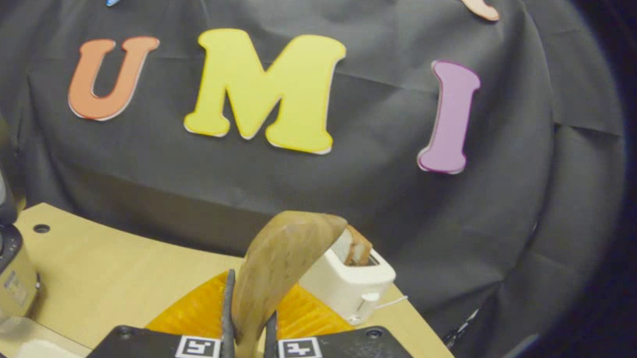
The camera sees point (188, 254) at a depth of 591 mm.
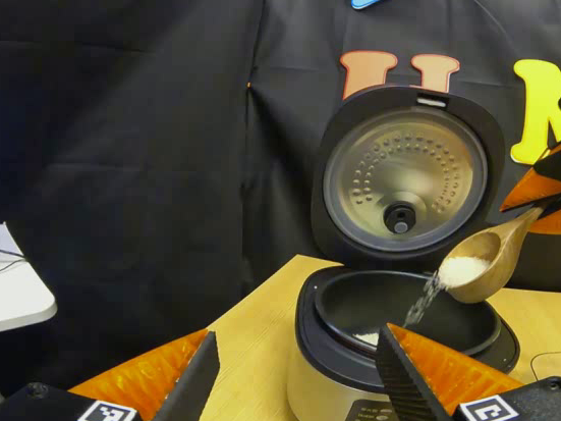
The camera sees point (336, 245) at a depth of 374 mm.
